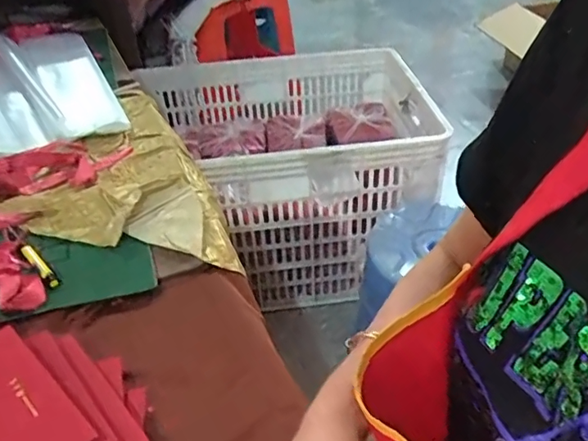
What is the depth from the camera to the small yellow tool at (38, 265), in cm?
52.6
